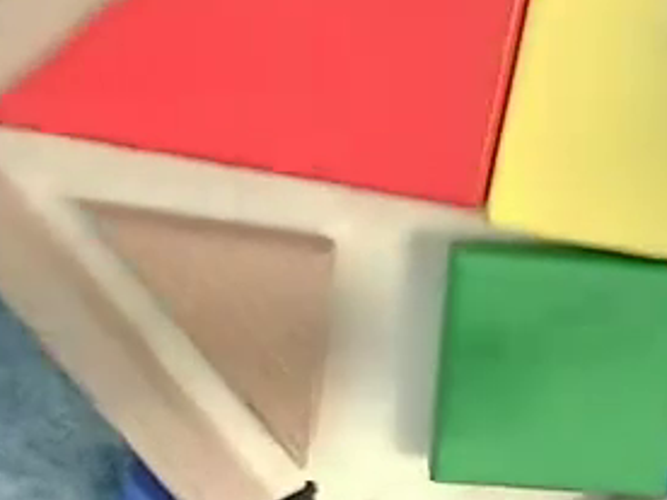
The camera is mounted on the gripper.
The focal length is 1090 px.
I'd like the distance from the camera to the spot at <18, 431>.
17.3 cm
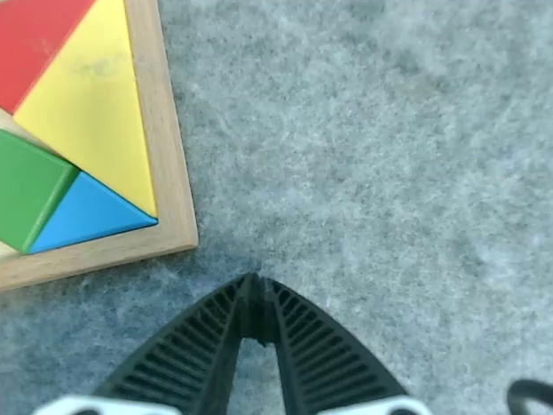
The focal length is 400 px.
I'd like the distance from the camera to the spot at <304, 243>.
13.4 cm
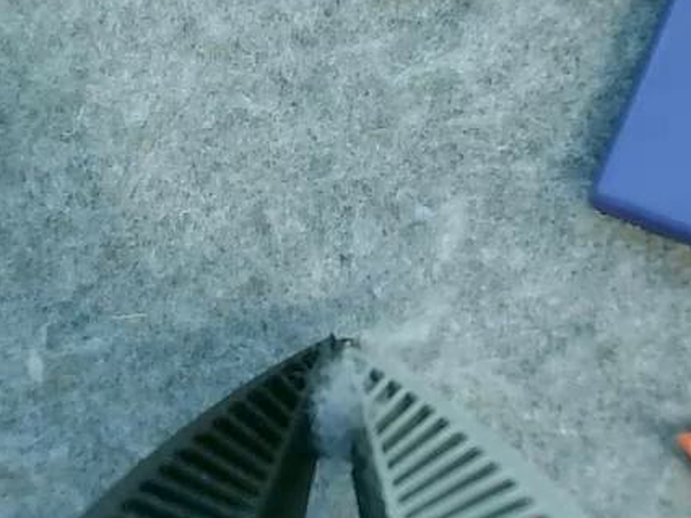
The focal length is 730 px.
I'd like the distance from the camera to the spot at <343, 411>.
11.5 cm
